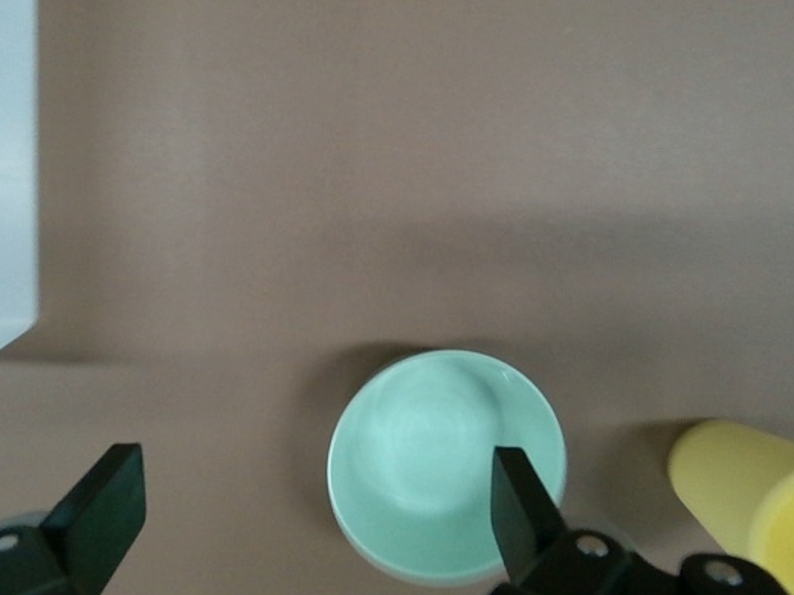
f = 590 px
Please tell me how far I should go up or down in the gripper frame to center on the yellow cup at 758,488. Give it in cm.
5.6 cm down
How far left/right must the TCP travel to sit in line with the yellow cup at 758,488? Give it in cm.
20.0 cm to the right
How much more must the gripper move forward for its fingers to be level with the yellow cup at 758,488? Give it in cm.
10.7 cm
